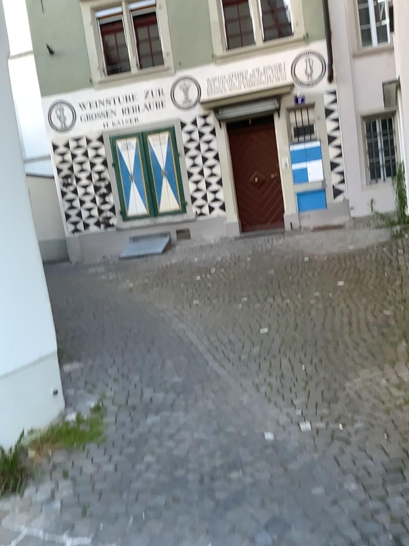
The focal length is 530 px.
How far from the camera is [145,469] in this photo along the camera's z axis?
242 cm

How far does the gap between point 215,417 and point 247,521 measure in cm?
95

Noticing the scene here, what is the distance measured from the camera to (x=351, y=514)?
2.00 meters

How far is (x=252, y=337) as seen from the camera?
4.56 metres

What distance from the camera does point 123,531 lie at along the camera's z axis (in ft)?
6.41

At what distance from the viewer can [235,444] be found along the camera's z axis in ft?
8.55

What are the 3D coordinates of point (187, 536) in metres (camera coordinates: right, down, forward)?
(-0.06, 0.96, 1.92)

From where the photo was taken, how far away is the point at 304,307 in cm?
487

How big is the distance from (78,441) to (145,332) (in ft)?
6.29

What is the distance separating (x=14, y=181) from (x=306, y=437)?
79.4 inches

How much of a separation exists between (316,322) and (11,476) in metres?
2.89

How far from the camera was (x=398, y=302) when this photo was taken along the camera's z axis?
167 inches

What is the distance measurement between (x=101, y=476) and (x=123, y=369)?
4.85 feet

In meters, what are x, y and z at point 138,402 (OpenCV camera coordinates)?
(-0.41, 0.79, 3.24)

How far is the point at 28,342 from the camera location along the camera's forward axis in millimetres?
2853

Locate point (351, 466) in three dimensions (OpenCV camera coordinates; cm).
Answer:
(63, 83, 226)

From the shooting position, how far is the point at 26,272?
2.90m
